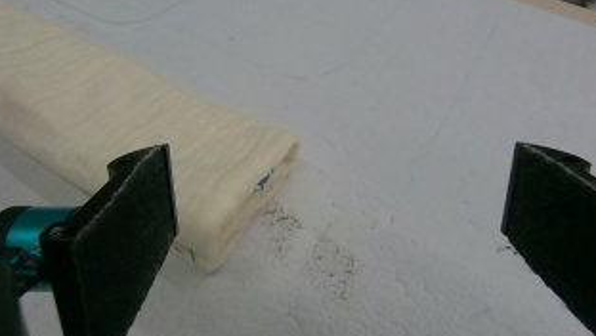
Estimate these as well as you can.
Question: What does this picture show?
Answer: A folded cream cloth lies on a scuffed, whitish surface, with two black gripper jaws at the sides of the view.

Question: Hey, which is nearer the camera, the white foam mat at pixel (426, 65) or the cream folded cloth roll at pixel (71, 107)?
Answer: Of the white foam mat at pixel (426, 65) and the cream folded cloth roll at pixel (71, 107), nearest the camera position is the cream folded cloth roll.

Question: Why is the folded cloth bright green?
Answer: It isn't green; it's cream.

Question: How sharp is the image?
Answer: Somewhat soft and grainy.

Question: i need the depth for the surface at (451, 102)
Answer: The estimated depth of the surface at (451, 102) from the camera is 24.8 cm.

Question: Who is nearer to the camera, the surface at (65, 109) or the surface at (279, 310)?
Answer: Of the surface at (65, 109) and the surface at (279, 310), the camera is closer to the surface at (279, 310).

